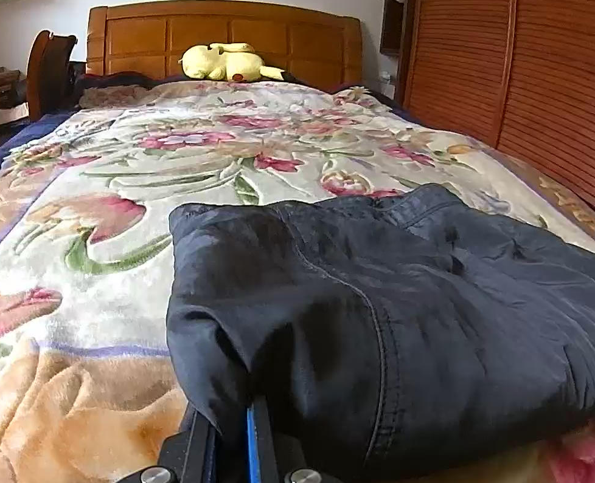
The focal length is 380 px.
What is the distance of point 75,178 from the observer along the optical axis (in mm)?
479

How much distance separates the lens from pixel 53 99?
1.072 metres

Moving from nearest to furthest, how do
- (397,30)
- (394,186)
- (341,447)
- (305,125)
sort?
(341,447), (394,186), (305,125), (397,30)

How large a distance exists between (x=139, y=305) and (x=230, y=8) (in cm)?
183.1

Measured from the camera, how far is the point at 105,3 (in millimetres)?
1431

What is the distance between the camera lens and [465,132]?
1.309 m

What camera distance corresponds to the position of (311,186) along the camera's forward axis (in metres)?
0.518

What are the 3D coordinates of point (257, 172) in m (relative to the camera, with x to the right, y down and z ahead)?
(-0.056, -0.101, 0.542)

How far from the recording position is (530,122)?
99.5 cm

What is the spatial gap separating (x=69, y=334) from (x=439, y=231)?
313mm

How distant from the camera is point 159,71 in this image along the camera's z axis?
157.9 centimetres

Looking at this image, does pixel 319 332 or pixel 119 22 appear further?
pixel 119 22

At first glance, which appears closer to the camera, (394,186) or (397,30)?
(394,186)

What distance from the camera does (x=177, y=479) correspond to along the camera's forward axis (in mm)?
66

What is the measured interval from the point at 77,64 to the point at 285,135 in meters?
1.322

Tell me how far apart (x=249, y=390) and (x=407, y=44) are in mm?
1861

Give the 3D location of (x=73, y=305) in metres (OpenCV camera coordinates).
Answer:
(-0.158, 0.041, 0.229)

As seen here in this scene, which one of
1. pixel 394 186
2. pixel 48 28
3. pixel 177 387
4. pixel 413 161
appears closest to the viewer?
pixel 177 387

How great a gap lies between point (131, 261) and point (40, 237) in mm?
124

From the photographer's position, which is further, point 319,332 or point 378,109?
point 378,109

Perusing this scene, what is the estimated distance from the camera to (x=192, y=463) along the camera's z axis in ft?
0.246

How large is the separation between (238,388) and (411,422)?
2.70 inches

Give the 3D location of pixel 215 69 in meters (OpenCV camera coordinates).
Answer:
(-0.319, -0.758, 1.482)
